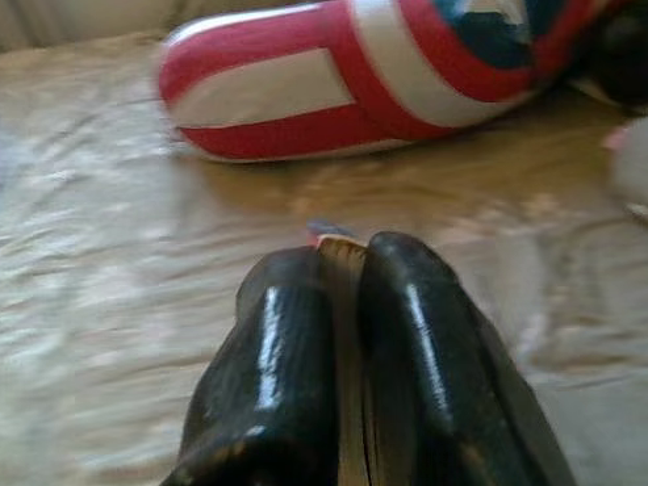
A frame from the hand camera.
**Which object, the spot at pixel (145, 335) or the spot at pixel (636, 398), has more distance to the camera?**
the spot at pixel (145, 335)

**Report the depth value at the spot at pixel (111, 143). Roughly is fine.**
35 inches

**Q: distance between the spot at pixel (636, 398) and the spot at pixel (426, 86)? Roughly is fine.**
17 inches

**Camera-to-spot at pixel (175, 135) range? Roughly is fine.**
35 inches

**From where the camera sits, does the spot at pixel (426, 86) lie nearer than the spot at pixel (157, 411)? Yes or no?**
no

